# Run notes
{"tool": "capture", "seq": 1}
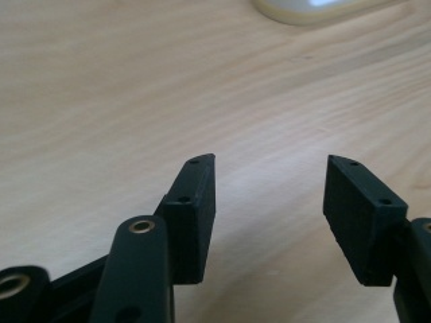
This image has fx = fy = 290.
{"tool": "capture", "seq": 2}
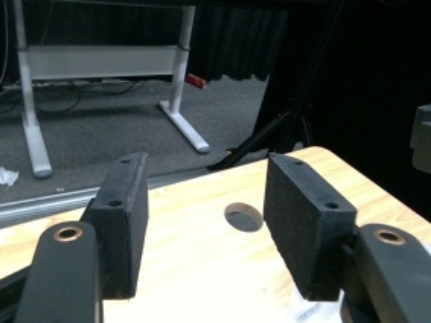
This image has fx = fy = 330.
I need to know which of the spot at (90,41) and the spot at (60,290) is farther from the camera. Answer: the spot at (90,41)
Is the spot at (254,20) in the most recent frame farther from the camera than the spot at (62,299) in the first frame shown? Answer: yes
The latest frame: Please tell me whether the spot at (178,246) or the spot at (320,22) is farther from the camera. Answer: the spot at (320,22)
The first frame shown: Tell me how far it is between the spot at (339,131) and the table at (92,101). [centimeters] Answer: 14 centimetres
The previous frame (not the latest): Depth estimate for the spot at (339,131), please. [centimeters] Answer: 16 centimetres
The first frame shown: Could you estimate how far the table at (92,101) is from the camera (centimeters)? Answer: 17 centimetres
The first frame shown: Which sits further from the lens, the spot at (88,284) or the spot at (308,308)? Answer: the spot at (308,308)
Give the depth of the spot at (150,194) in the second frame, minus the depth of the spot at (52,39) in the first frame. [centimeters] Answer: 21 centimetres
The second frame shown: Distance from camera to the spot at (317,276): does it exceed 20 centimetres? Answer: no
